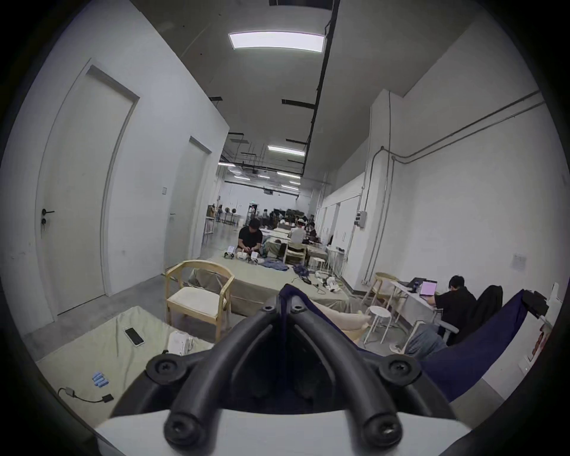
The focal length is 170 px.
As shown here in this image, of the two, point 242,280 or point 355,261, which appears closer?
point 242,280

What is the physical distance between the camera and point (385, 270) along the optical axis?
3237 mm

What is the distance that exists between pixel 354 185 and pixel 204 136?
4429mm

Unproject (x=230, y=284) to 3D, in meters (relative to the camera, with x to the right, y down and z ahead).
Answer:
(-0.469, 0.480, 1.358)

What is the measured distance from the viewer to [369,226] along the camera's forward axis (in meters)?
3.477

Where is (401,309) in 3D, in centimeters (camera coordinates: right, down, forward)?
(216.0, 150.8, 241.3)

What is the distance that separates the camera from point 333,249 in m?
5.171

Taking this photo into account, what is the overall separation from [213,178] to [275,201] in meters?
4.066

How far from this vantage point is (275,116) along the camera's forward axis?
5.889 meters

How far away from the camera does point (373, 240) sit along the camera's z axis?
338.4 cm

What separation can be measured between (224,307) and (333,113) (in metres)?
6.293

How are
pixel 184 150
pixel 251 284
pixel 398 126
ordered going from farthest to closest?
pixel 398 126
pixel 184 150
pixel 251 284

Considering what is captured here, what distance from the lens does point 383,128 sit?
333.6 centimetres

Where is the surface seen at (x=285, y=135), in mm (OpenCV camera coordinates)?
(23, -4525, 7404)

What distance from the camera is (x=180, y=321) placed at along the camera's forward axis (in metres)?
1.404

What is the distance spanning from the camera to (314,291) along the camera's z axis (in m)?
2.079

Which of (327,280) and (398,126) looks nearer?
(327,280)

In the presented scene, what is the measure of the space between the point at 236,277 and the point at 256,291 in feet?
0.974

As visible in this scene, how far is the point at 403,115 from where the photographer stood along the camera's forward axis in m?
3.108

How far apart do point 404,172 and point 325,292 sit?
10.840 ft

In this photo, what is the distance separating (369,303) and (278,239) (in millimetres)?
3446

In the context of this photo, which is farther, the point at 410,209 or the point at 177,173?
the point at 410,209

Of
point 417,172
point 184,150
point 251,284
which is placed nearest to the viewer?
point 251,284
